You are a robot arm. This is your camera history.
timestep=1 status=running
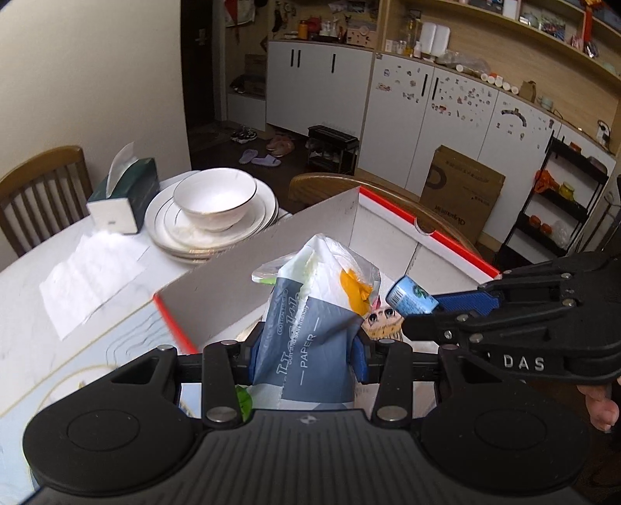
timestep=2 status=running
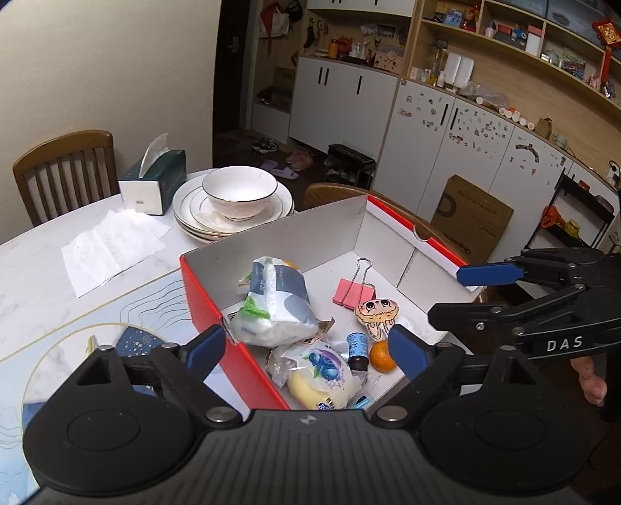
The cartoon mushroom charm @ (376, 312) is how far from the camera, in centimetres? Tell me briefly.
The depth is 32.8cm.

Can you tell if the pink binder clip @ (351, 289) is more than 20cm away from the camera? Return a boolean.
true

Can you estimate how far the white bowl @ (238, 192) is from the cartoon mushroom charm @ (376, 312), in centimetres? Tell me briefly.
Approximately 28.8cm.

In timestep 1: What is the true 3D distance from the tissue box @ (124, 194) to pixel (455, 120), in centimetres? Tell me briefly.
169.7cm or so.

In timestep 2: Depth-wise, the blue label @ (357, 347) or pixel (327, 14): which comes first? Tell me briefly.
The blue label @ (357, 347), it seems.

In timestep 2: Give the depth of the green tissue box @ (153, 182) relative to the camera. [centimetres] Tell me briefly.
It's 43.4cm away.

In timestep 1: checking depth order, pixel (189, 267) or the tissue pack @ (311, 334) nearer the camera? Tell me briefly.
Going with the tissue pack @ (311, 334).

